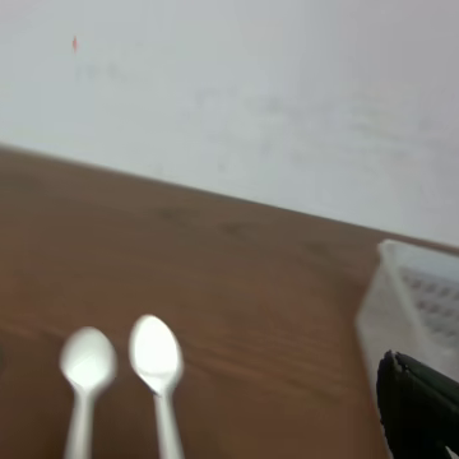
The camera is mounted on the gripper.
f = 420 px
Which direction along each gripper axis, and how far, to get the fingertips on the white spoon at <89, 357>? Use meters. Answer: left by 0.065 m, down by 0.147 m and forward by 0.162 m
